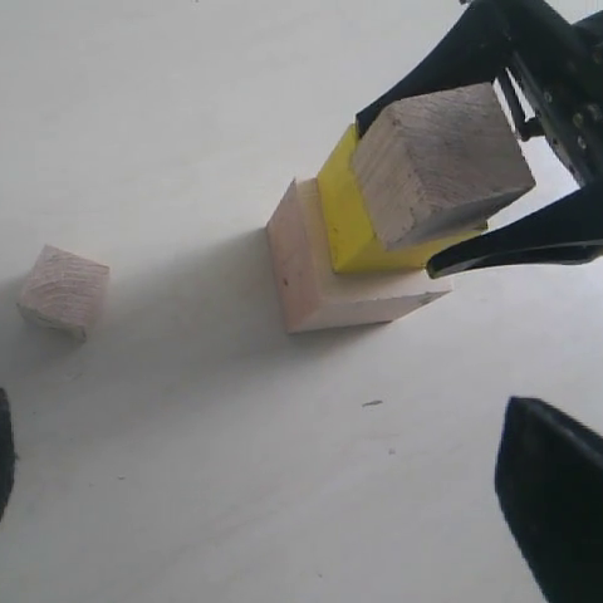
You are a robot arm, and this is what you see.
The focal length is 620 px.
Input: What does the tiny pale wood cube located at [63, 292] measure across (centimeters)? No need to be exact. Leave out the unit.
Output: 4
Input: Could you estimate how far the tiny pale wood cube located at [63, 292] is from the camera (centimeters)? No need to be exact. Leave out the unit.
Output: 35
